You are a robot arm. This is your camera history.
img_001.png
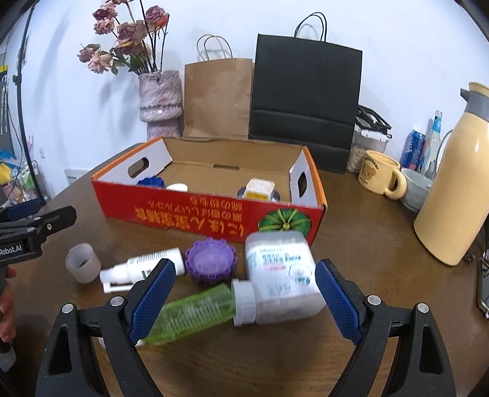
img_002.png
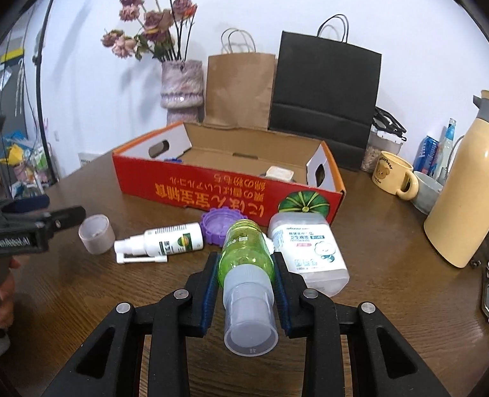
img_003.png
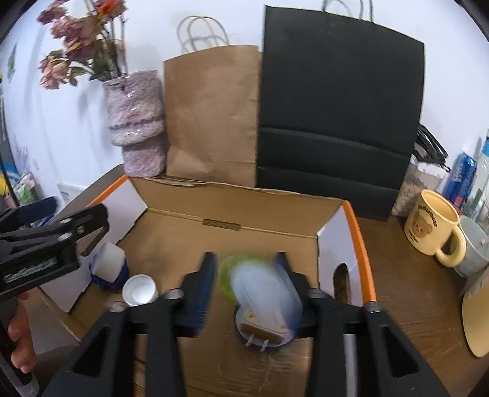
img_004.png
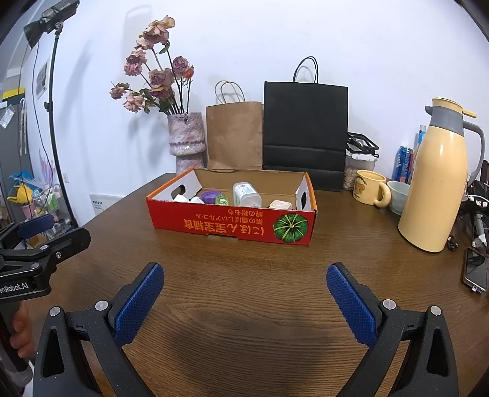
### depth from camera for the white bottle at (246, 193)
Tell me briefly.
The depth of the white bottle at (246, 193) is 38.3 cm.

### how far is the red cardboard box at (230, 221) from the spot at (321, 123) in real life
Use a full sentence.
The spot at (321, 123) and the red cardboard box at (230, 221) are 39.2 cm apart.

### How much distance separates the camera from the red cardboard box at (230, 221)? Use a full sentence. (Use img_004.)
The distance between the lens and the red cardboard box at (230, 221) is 34.0 cm.

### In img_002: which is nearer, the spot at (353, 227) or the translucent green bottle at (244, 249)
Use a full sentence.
Looking at the spot at (353, 227) and the translucent green bottle at (244, 249), what sits nearer the lens is the translucent green bottle at (244, 249).

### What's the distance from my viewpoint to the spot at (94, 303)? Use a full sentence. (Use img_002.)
The camera sees the spot at (94, 303) at a depth of 12.6 cm.

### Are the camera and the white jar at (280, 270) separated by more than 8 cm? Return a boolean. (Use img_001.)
true

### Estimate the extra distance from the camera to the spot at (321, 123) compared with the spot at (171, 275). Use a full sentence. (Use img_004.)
The depth gap between the spot at (171, 275) and the farther spot at (321, 123) is 23.7 cm.

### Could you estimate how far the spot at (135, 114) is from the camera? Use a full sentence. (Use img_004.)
The spot at (135, 114) has a depth from the camera of 74.7 cm.

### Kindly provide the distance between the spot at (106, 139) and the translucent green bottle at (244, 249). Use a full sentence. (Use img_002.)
The straight-line distance between the spot at (106, 139) and the translucent green bottle at (244, 249) is 103.1 cm.

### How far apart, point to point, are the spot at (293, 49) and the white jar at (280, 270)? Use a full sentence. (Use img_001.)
From the spot at (293, 49) to the white jar at (280, 270) it is 44.8 cm.

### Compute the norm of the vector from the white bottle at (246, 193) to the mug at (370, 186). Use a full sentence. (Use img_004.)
The distance separating the white bottle at (246, 193) and the mug at (370, 186) is roughly 34.6 cm.

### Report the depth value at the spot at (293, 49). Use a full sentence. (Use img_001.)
The camera is separated from the spot at (293, 49) by 34.1 cm.

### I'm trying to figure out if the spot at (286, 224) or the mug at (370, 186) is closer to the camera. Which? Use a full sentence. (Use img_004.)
In the comparison between the spot at (286, 224) and the mug at (370, 186), the closer to the camera is the spot at (286, 224).

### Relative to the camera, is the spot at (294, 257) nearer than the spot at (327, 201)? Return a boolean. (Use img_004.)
true

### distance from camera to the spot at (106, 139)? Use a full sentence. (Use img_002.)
The spot at (106, 139) lies at roughly 78.5 cm from the camera.

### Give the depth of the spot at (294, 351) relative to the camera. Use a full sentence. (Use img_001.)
The spot at (294, 351) lies at roughly 12.8 cm from the camera.

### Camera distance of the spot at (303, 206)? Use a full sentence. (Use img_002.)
From the lens, the spot at (303, 206) is about 21.2 cm away.

